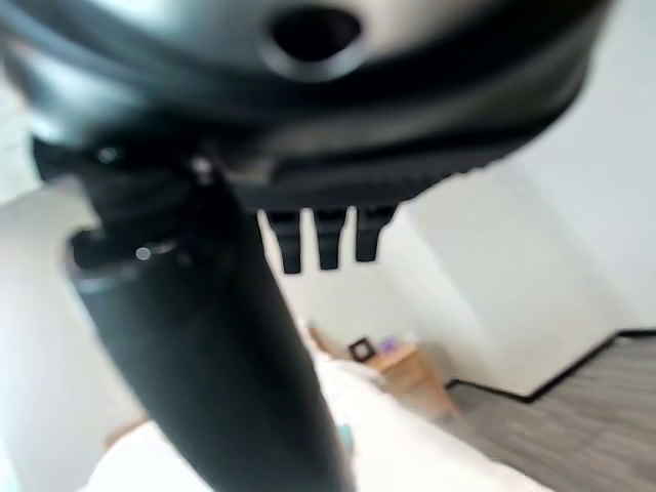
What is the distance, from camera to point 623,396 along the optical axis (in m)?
1.205

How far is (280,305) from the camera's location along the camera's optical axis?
0.252ft

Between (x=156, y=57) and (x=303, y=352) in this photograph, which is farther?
(x=303, y=352)

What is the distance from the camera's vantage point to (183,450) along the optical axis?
72 mm

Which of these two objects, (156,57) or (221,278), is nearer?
(156,57)

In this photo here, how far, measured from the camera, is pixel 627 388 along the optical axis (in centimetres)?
122.6

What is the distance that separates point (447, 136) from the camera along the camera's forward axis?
0.054 metres

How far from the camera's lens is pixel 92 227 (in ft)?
0.195

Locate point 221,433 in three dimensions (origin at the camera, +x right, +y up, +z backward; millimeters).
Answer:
(-24, -40, -71)

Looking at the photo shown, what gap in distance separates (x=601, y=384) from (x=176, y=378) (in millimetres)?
1840

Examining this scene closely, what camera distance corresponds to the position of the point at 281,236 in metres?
0.136

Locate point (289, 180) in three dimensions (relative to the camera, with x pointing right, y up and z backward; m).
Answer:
(-0.007, 0.015, -0.061)

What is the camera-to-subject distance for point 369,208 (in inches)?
4.57

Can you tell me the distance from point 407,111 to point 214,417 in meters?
0.073

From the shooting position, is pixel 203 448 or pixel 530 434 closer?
pixel 203 448

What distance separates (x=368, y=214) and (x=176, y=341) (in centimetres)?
7.9

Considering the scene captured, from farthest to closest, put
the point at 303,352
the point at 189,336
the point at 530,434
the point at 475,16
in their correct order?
the point at 530,434
the point at 303,352
the point at 189,336
the point at 475,16

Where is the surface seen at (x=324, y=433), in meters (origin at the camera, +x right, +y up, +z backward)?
(-0.001, -0.050, -0.088)

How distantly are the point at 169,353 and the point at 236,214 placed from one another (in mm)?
31

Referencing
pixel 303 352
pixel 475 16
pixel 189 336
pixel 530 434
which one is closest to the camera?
pixel 475 16

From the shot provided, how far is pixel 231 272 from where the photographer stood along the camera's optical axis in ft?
0.212

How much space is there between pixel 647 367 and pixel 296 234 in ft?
5.965

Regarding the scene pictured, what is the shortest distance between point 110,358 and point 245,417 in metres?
0.031
